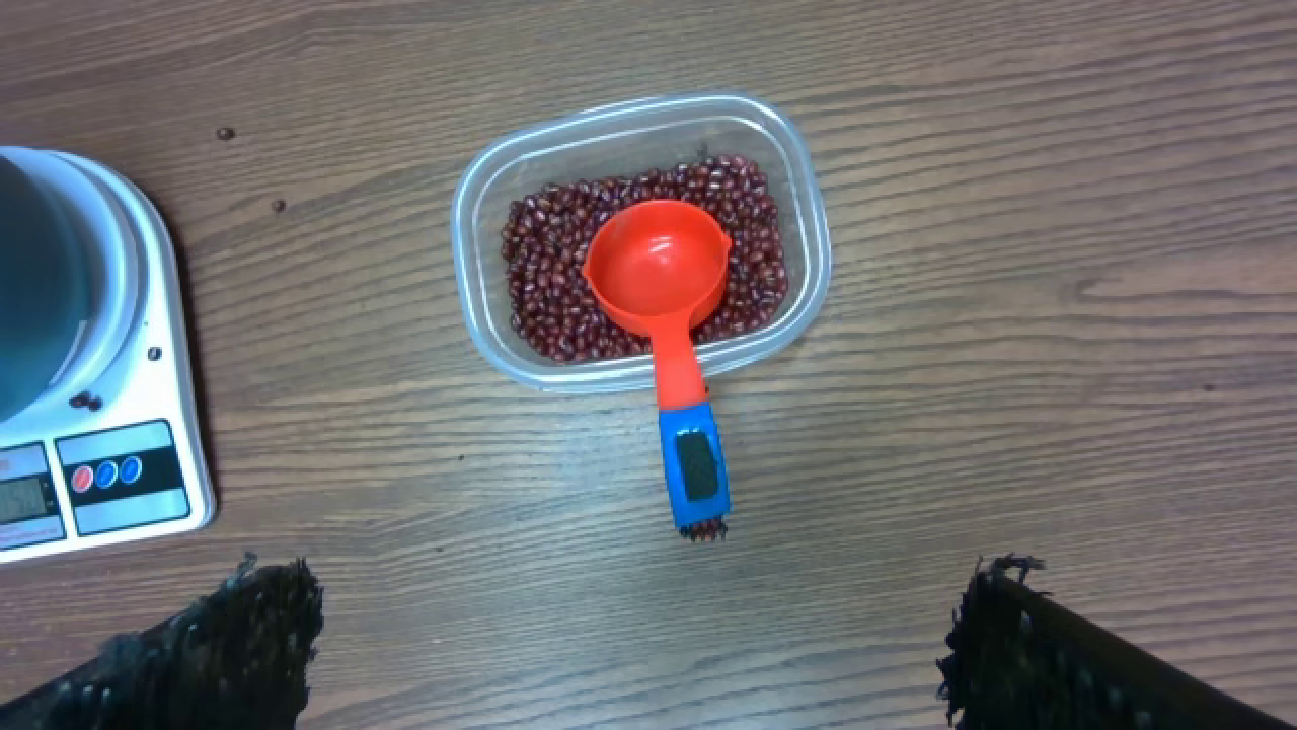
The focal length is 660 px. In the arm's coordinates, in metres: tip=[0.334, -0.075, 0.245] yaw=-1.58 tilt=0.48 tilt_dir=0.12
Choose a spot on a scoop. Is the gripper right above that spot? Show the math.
Scoop: pixel (655, 266)
Spot straight below the gripper: (672, 470)
Gap right in the picture ≈ -0.010 m
Gap up in the picture ≈ 0.090 m
Picture right, in the arm's axes = (cos(yaw), sin(yaw)) = (cos(-1.58), sin(-1.58)) = (-0.009, -1.000)
Picture up, in the arm's axes = (-sin(yaw), cos(yaw)) = (1.000, -0.009)
Move = gap right × picture right + gap up × picture up = -0.010 × (-0.009, -1.000) + 0.090 × (1.000, -0.009) = (0.090, 0.009) m
Goal = tip + move = (0.334, -0.075) + (0.090, 0.009) = (0.424, -0.066) m
Length of the move = √(0.090² + 0.009²) = 0.090 m
Lined up (within 0.02 m)? 0.090 ≥ 0.02, so no
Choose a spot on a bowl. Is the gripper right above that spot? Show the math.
Bowl: pixel (623, 138)
Spot straight below the gripper: (672, 470)
Gap right in the picture ≈ -0.023 m
Gap up in the picture ≈ 0.143 m
Picture right, in the arm's axes = (cos(yaw), sin(yaw)) = (cos(-1.58), sin(-1.58)) = (-0.009, -1.000)
Picture up, in the arm's axes = (-sin(yaw), cos(yaw)) = (1.000, -0.009)
Move = gap right × picture right + gap up × picture up = -0.023 × (-0.009, -1.000) + 0.143 × (1.000, -0.009) = (0.143, 0.022) m
Goal = tip + move = (0.334, -0.075) + (0.143, 0.022) = (0.477, -0.053) m
Length of the move = √(0.143² + 0.022²) = 0.145 m
Lined up (within 0.02 m)? 0.145 ≥ 0.02, so no
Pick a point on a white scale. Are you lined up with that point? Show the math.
White scale: pixel (106, 483)
Spot straight below the gripper: (672, 470)
Gap right in the picture ≈ -0.310 m
Gap up in the picture ≈ -0.022 m
Picture right, in the arm's axes = (cos(yaw), sin(yaw)) = (cos(-1.58), sin(-1.58)) = (-0.009, -1.000)
Picture up, in the arm's axes = (-sin(yaw), cos(yaw)) = (1.000, -0.009)
Move = gap right × picture right + gap up × picture up = -0.310 × (-0.009, -1.000) + (-0.022) × (1.000, -0.009) = (-0.019, 0.310) m
Goal = tip + move = (0.334, -0.075) + (-0.019, 0.310) = (0.315, 0.235) m
Length of the move = √((-0.019)² + 0.310²) = 0.311 m
Lined up (within 0.02 m)? 0.311 ≥ 0.02, so no
